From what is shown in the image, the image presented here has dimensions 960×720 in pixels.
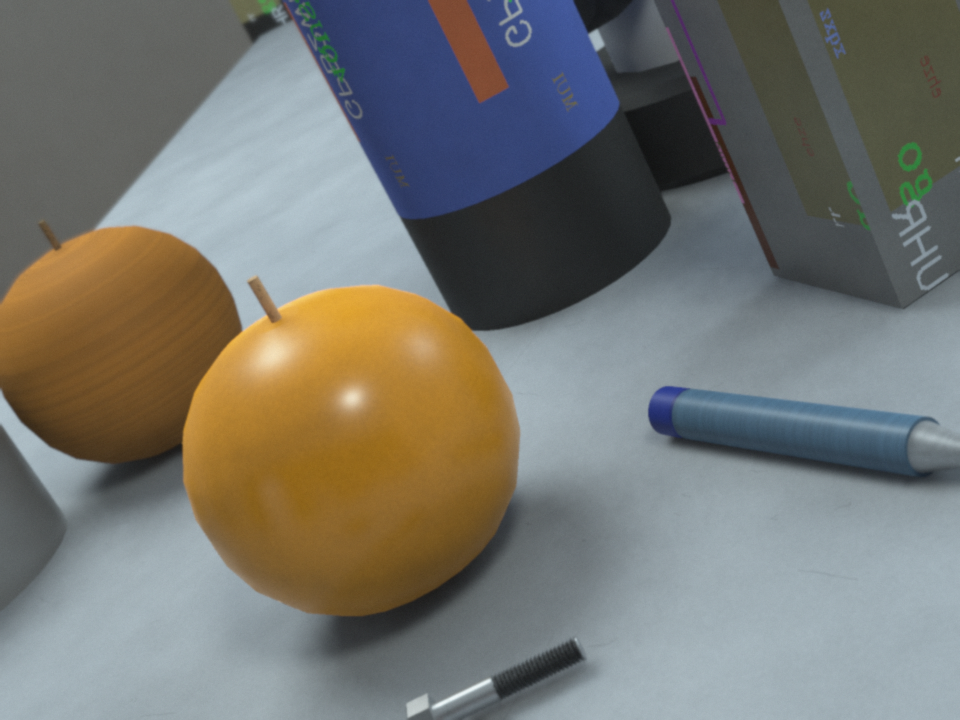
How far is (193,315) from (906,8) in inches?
9.28

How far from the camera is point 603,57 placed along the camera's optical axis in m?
0.507

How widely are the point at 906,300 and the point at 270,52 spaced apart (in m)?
1.096

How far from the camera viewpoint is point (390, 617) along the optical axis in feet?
0.993

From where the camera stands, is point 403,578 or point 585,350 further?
point 585,350

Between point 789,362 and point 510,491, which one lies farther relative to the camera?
point 789,362

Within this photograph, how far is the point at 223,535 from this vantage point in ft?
0.922

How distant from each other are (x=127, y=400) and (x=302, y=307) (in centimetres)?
15.7

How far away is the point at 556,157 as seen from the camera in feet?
1.300

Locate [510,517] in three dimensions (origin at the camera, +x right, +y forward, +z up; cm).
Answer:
(0.7, 31.7, -3.6)

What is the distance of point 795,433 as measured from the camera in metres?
0.274

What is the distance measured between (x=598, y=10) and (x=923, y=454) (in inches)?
8.91

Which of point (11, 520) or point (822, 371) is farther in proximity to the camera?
point (11, 520)

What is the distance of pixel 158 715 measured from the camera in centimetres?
31.3

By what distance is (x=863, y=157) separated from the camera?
30.2 cm

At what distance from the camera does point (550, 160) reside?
0.396m

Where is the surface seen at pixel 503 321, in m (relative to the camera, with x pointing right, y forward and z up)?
(0.007, 0.418, 0.011)

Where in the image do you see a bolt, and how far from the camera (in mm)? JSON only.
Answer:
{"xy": [498, 685], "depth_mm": 253}
